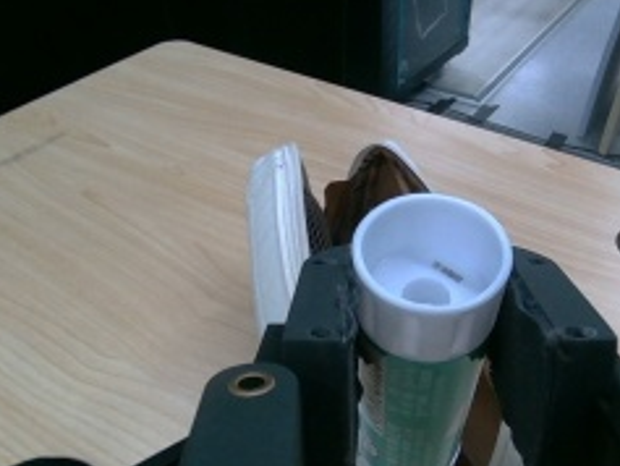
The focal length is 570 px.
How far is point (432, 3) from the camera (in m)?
1.738
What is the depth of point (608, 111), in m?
1.633
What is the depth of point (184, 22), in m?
1.212
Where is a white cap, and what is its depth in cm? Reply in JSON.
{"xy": [430, 242], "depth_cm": 10.2}
